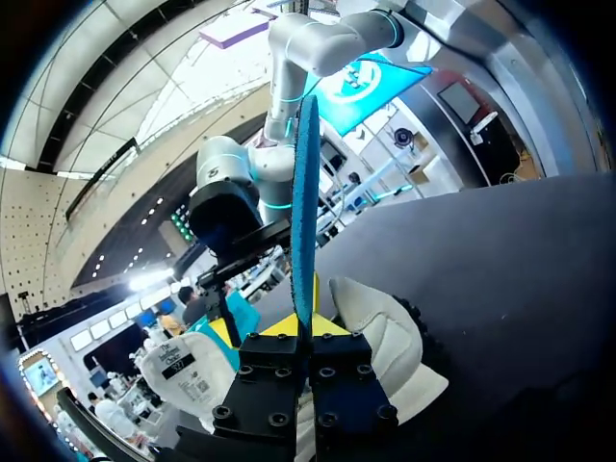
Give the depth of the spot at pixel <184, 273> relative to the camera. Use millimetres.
about 5821 millimetres

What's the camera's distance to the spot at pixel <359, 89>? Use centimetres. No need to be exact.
about 113 centimetres

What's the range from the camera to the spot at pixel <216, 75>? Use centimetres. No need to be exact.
about 373 centimetres

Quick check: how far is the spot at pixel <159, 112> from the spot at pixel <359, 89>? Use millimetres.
about 5668 millimetres

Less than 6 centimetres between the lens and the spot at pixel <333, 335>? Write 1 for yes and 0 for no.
0

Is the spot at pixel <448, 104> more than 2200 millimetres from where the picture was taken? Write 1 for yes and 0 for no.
0

